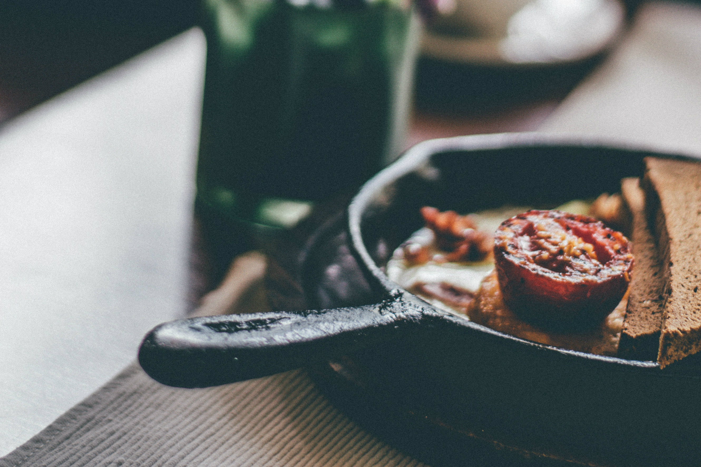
how wide would u say the roasted tomato half at (561, 268) is
I need it in millimetres. Use a full sentence.
The roasted tomato half at (561, 268) is roughly 58 millimetres across.
What's the range from the camera to the slice of dark bread at (642, 283) in millimetres? Use a full sentence.
Measured from the camera, the slice of dark bread at (642, 283) is 388 millimetres away.
What distance separates the black skillet handle at (267, 342) from the camera in millimetres? Use a full sentence.
In camera coordinates, the black skillet handle at (267, 342) has a depth of 317 millimetres.
